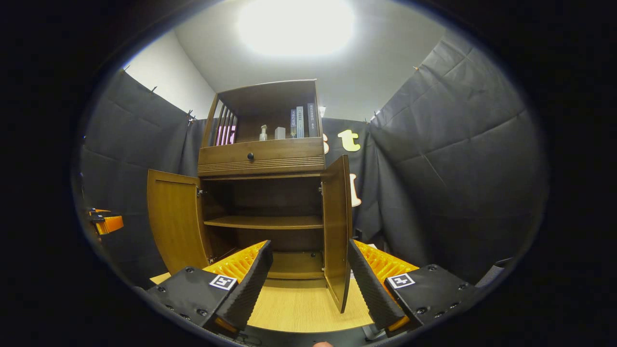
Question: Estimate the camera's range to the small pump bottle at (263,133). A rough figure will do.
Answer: I'd say 847 mm.

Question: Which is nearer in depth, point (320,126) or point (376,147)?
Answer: That's point (320,126).

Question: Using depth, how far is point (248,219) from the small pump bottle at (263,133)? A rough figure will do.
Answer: The distance is about 549 mm.

